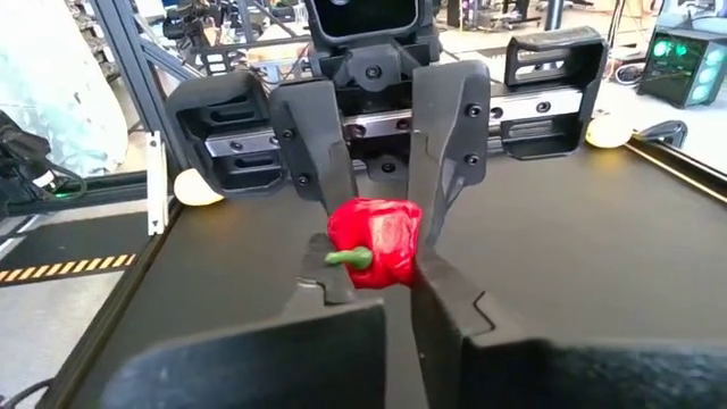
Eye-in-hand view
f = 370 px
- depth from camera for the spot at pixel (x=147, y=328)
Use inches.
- about 14.3 in
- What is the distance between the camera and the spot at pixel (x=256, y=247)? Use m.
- about 0.460 m
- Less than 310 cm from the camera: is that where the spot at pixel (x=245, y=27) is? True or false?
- true
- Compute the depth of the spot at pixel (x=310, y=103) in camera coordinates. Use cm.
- about 15.7 cm
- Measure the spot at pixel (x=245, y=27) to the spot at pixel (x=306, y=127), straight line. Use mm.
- about 2274 mm
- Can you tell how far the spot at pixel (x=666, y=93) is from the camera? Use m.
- about 2.959 m
